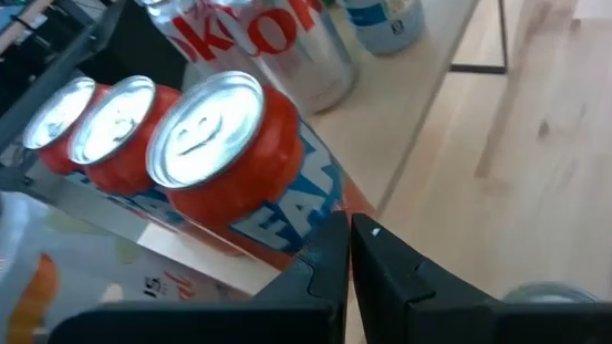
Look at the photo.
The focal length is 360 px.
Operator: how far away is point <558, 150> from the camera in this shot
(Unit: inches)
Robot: 12.9
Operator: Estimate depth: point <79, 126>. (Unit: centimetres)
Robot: 18.9
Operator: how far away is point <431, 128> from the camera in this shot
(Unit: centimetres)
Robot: 40.5
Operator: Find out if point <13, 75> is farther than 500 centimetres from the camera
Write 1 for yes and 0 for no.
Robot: 0
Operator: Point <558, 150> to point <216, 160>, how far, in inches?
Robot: 13.3
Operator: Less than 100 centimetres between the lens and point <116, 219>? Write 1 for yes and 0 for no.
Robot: 0
